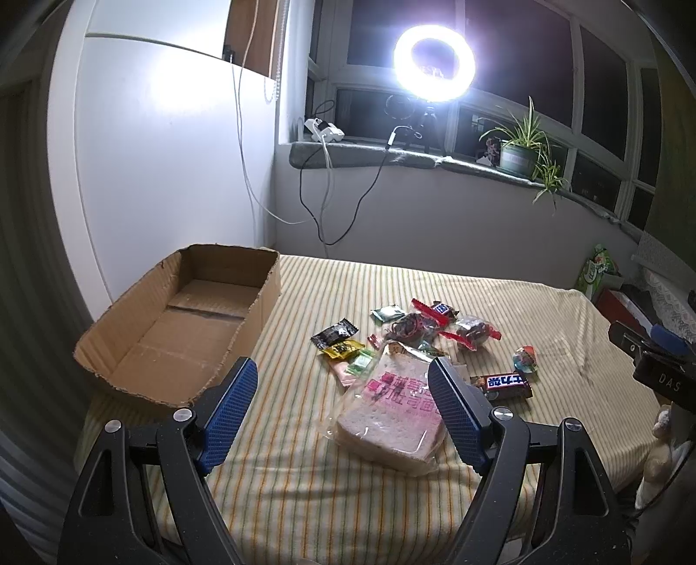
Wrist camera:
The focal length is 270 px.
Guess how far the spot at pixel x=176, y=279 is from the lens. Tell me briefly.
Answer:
About 35.0cm from the camera.
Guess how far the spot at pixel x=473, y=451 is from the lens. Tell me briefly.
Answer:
About 6.3cm from the camera.
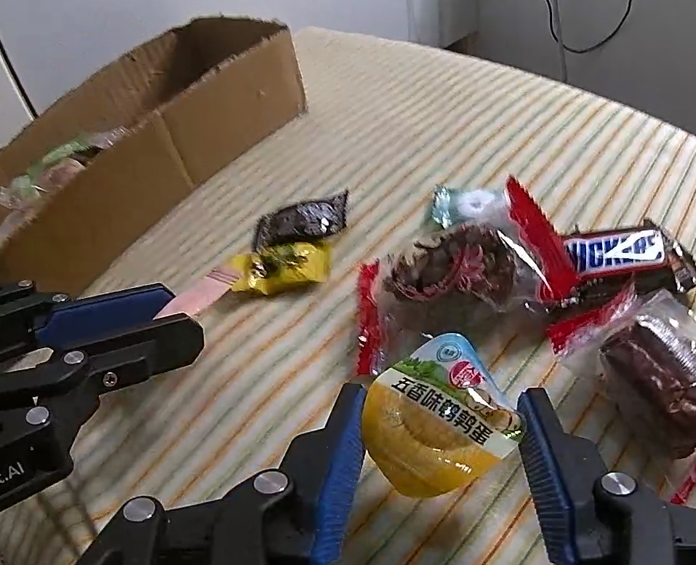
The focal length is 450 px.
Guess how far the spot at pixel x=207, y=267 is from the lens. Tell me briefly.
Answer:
About 21.8cm from the camera.
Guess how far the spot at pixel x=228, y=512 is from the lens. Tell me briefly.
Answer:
About 7.2cm from the camera.
